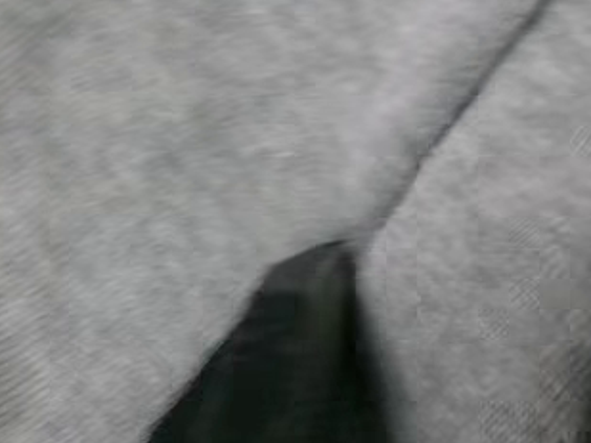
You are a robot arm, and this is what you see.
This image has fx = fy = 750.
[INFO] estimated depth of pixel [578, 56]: 8.9 cm.
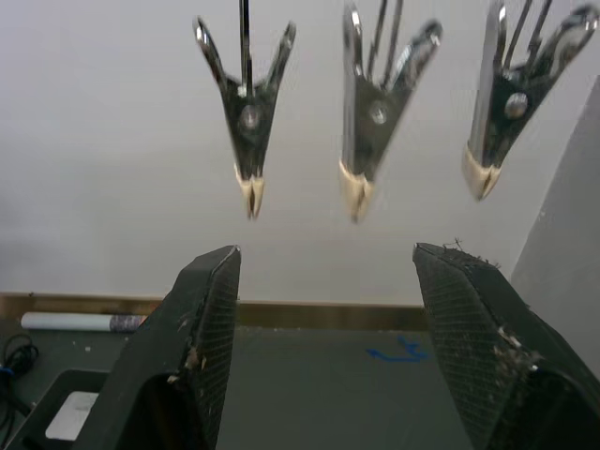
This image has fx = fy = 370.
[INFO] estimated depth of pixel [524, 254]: 89.9 cm.
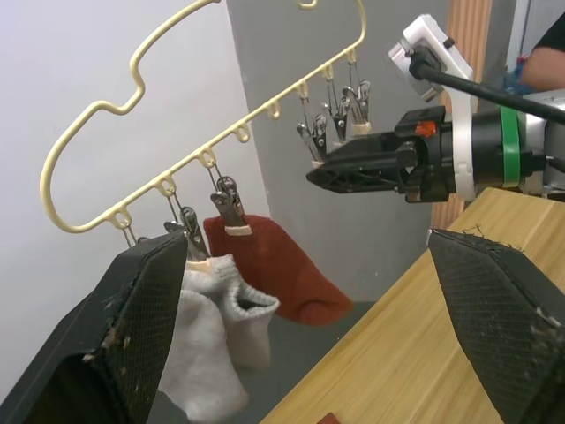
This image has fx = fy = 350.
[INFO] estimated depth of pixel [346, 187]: 24.5 cm.
